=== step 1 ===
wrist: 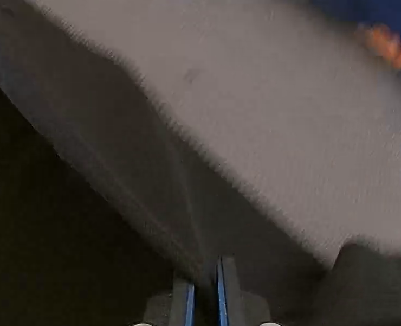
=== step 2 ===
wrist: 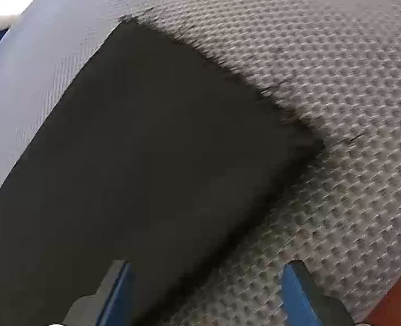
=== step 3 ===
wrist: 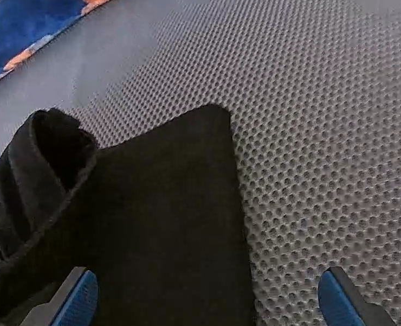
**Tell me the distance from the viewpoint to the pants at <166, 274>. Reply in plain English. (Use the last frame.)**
Approximately 18.2 centimeters.

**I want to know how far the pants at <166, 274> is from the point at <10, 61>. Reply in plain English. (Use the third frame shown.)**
They're about 47.8 centimeters apart.

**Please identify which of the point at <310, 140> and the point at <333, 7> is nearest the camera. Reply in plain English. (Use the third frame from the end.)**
Looks like the point at <310, 140>.

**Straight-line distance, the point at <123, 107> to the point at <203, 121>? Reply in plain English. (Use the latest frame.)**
Somewhere around 11.1 centimeters.

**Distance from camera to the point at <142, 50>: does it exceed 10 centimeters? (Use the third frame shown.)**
yep

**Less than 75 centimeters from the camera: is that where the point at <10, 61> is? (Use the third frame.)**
yep

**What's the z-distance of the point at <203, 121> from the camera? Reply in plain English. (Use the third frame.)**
About 21.6 centimeters.

